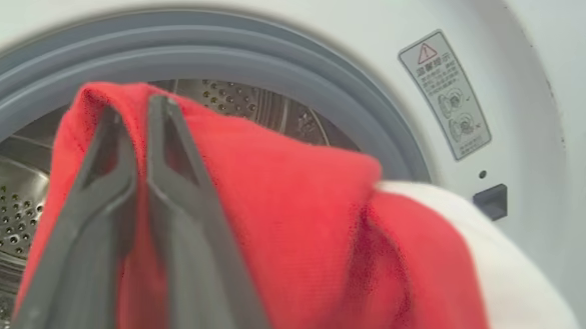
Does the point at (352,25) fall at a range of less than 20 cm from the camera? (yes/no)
no
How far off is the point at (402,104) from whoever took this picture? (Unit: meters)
~0.289 m
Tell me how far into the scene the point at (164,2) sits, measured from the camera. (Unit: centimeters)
~20.5 cm
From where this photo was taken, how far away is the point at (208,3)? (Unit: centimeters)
~21.5 cm
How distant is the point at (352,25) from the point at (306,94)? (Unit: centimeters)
~4.1 cm
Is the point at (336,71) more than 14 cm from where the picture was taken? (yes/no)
yes
